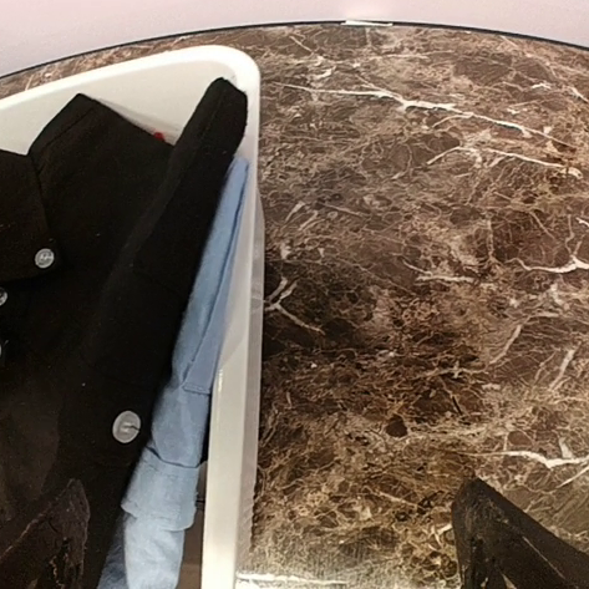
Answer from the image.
**Which lateral side of the fingertips, as seen in the photo, is the button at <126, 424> on?**
Left

**Will the fingertips stop short of the light blue shirt at <146, 554> if the gripper is pushed forward 5.2 centimetres? Yes or no?**
No

**Please indicate whether the black cloth at <121, 203> is to the right or left of the gripper jaws in the image.**
Left

